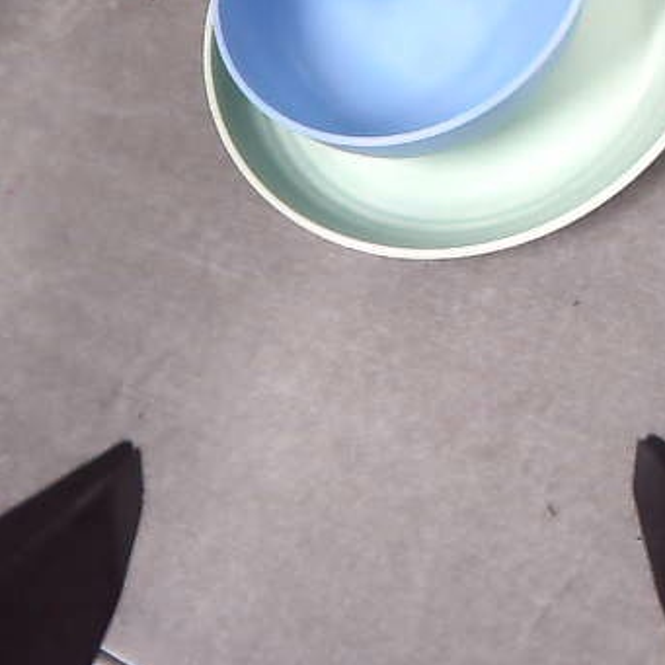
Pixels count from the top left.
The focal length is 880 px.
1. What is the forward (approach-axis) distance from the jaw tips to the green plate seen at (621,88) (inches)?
8.9 inches.
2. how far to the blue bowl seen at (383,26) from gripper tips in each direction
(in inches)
Left by 0.1 inches / up by 1.1 inches / forward by 10.9 inches.
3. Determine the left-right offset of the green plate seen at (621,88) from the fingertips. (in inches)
Right by 3.4 inches.
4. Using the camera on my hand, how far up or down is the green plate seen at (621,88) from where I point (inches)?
Up by 0.4 inches.
